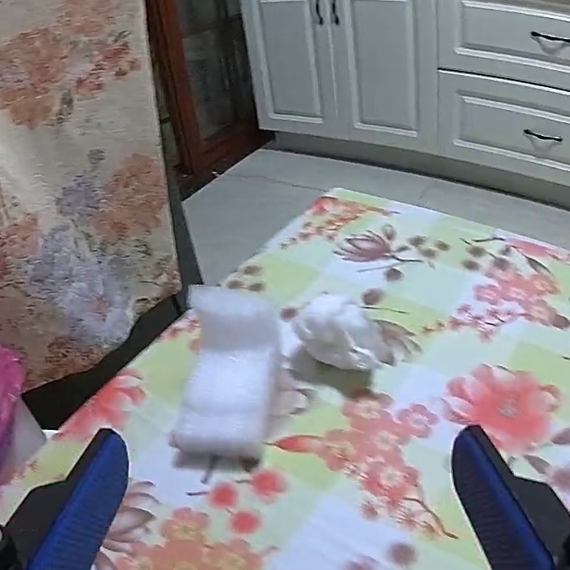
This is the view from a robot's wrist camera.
* **true width of the white tissue wad at [226, 404]:** 5.3 cm
* **the white tissue wad at [226, 404] longest visible dimension:** 10.2 cm
